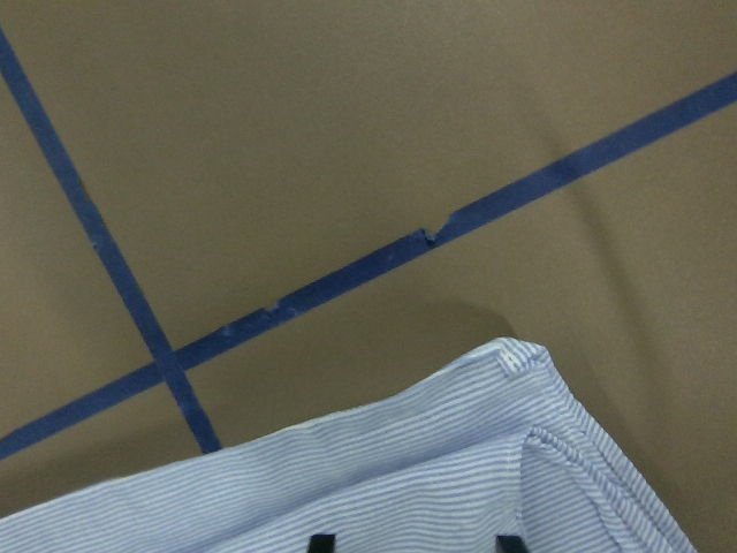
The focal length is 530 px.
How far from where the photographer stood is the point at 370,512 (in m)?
0.208

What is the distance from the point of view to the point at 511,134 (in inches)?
7.89

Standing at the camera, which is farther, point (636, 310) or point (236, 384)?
point (236, 384)

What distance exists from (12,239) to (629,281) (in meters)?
0.252

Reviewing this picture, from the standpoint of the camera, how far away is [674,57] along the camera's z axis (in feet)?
0.624

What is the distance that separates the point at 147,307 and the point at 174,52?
0.342ft

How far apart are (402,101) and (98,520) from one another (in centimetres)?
21.5

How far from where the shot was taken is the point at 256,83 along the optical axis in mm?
209

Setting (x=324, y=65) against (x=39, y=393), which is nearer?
(x=324, y=65)

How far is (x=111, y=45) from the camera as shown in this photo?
21.5cm

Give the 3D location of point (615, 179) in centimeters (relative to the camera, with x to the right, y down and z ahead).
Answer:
(9.1, -3.5, 19.7)

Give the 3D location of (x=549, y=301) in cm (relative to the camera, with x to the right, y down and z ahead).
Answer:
(6.9, 1.0, 20.5)

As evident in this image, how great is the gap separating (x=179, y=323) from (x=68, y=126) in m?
0.093

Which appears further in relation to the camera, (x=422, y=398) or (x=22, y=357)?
(x=22, y=357)

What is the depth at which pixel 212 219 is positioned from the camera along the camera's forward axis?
218 millimetres

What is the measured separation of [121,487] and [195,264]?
0.097 meters

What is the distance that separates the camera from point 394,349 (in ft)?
0.705

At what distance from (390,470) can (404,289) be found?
7.0 cm

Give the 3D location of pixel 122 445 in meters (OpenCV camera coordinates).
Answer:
(-0.109, 0.075, 0.234)

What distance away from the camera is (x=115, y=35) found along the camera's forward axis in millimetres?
214

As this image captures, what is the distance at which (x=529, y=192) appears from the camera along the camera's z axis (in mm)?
202
